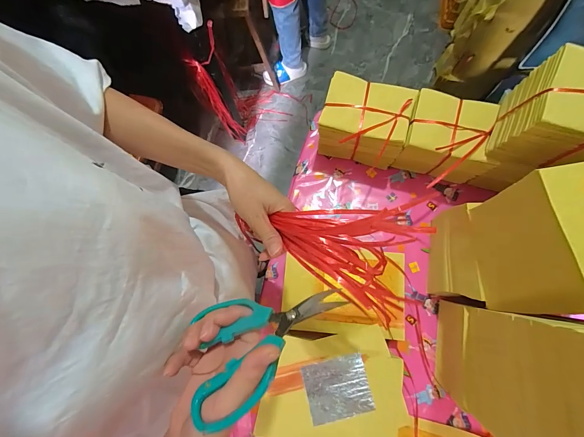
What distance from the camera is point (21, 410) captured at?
0.509ft

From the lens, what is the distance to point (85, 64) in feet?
1.11

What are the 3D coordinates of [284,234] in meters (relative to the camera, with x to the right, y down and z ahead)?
(-0.008, 0.017, 0.327)

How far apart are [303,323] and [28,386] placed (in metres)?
0.44

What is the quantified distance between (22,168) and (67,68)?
214 millimetres

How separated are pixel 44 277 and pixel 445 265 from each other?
563 millimetres

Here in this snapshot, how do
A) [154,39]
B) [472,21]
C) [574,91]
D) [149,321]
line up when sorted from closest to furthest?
[149,321], [574,91], [154,39], [472,21]

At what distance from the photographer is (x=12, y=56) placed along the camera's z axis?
0.787 feet

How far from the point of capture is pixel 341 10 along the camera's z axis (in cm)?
160.4

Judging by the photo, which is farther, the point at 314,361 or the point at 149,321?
the point at 314,361

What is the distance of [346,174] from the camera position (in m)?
0.66

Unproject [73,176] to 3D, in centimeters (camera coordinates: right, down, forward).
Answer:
(-15.3, -3.0, 20.2)

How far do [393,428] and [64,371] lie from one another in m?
0.49

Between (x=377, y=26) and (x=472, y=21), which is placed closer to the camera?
(x=472, y=21)

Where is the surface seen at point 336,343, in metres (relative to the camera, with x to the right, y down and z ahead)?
(0.078, 0.219, 0.508)

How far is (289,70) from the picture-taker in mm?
1478

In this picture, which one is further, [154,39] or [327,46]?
[327,46]

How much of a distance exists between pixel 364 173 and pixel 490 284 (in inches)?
13.07

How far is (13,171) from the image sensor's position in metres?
0.17

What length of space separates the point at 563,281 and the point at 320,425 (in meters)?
0.40

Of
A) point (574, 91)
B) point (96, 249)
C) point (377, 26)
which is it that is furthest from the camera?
point (377, 26)

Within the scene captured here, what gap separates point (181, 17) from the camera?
80.2cm

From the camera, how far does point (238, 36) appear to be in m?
1.40
